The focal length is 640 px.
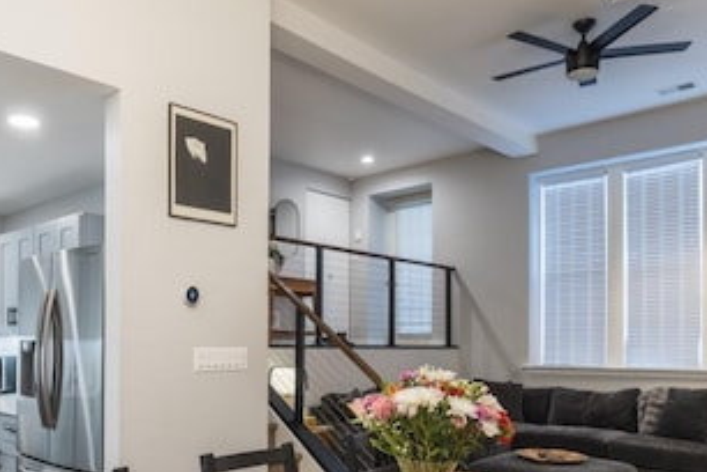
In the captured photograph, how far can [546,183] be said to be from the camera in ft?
23.8

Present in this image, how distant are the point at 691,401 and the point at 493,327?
2.02 metres

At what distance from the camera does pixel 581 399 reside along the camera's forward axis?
6.26 meters

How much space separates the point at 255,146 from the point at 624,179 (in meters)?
4.73

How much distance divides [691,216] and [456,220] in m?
2.18

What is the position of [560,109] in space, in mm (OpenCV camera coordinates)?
(1792, -1070, 6446)

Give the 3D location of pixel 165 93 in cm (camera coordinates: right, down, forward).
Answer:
(-83, -60, 281)

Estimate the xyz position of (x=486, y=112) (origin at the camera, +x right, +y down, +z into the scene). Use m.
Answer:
(1.13, -1.05, 6.29)

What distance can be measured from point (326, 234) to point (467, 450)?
6327mm

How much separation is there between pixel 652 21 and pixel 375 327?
13.0ft

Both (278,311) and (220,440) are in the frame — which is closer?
(220,440)

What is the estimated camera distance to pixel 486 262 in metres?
7.32

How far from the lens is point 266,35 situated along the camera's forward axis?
3382 millimetres

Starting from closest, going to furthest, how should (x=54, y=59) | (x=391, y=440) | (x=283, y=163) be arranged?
(x=391, y=440), (x=54, y=59), (x=283, y=163)

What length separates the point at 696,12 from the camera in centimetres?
472

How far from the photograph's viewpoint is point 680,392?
582 centimetres

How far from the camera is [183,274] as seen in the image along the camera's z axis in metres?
2.75

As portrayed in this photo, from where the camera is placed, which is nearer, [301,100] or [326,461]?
[326,461]

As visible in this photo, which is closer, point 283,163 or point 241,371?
point 241,371

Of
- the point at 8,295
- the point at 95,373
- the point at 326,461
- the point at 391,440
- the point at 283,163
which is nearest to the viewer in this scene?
the point at 391,440

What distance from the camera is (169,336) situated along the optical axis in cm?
266

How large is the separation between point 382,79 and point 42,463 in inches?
136

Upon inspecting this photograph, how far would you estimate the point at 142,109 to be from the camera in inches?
107
